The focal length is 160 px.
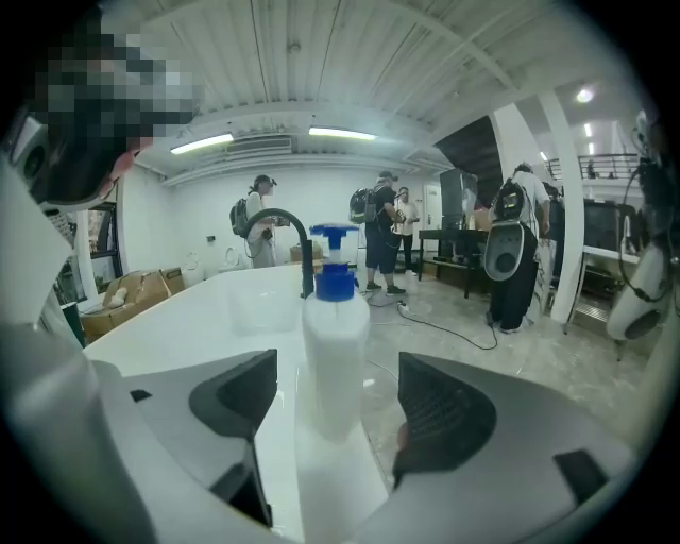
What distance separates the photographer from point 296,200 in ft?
10.72

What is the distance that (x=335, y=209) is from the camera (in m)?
3.50

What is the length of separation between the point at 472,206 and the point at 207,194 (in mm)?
5334

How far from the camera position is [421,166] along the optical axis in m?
3.25

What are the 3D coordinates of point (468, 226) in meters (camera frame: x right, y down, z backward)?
(1.901, -0.662, -1.877)

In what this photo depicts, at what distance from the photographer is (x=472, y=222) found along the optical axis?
69.38 inches

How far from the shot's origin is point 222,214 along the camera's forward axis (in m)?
2.95

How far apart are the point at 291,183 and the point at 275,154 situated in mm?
696

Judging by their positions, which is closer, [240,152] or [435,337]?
[435,337]

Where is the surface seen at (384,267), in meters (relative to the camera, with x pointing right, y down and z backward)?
(0.578, -0.064, -1.898)

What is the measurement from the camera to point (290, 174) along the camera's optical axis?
122.67 inches

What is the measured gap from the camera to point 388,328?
1.21 meters

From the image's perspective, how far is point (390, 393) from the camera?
2.036 ft

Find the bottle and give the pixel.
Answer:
(335, 351)

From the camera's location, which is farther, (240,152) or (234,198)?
(234,198)

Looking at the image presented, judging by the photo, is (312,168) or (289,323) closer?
(289,323)

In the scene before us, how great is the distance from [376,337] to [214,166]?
4033 millimetres

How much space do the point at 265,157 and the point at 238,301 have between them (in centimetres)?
297.3
